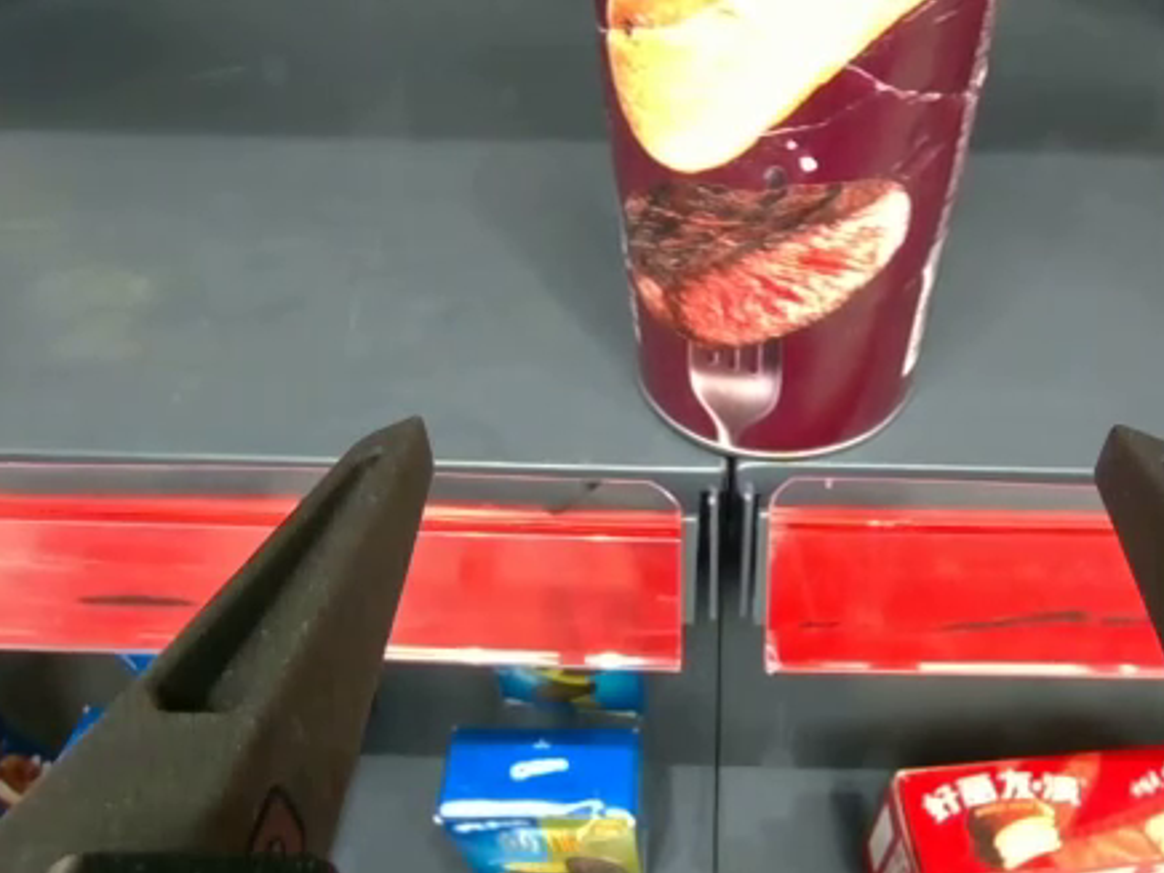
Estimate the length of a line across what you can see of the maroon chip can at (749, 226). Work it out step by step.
Real span: about 6.0 cm
Edges: (626, 226), (943, 226)
Apparent span = 943 - 626 = 317 px
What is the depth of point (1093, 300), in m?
0.227
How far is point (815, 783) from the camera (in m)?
0.550
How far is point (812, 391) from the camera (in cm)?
17.9
